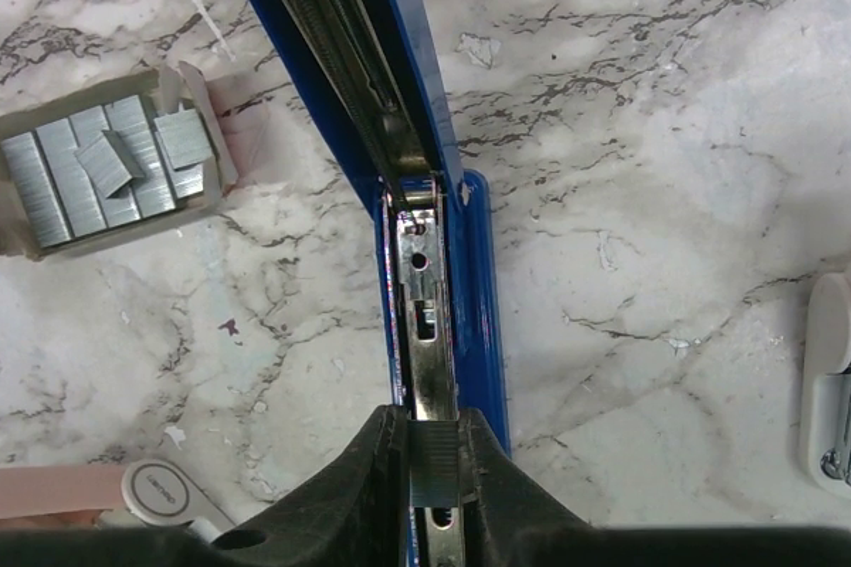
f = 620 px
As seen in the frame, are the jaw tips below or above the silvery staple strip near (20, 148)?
Below.
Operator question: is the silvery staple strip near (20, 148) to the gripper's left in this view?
Yes.
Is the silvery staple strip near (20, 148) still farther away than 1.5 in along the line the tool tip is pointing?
Yes.
